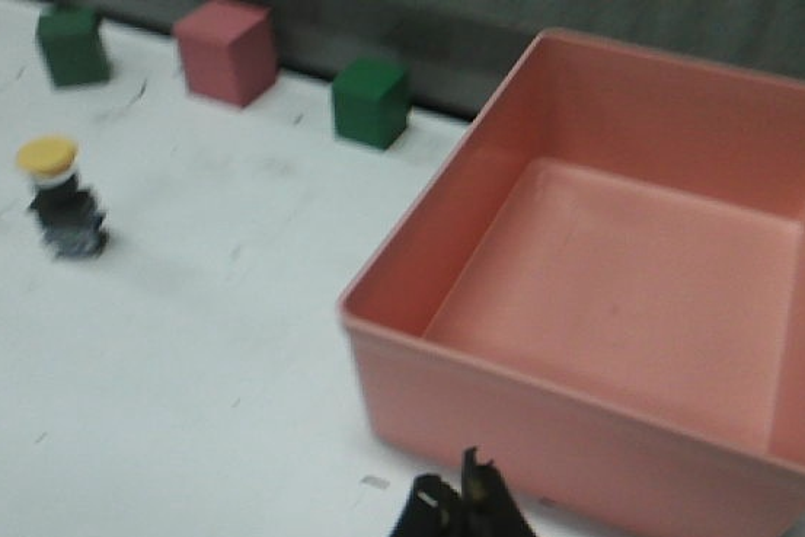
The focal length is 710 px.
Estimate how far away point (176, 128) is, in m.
0.631
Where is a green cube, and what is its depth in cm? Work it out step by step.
Position in the image: (370, 90)
Endpoints: (371, 60), (371, 144)
Size in the image = 144 - 60 = 84 px
Actual size ≈ 7.0 cm
Depth = focal length × actual size / size in the image = 710 × 7.0 / 84 = 59.2 cm
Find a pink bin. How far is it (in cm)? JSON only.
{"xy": [616, 299], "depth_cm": 49.4}
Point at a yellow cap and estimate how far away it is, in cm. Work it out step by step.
Position in the image: (47, 156)
Endpoints: (16, 156), (74, 156)
Size in the image = 74 - 16 = 58 px
Actual size ≈ 3.6 cm
Depth = focal length × actual size / size in the image = 710 × 3.6 / 58 = 44.1 cm
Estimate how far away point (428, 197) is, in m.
0.411
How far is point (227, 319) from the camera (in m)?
0.478
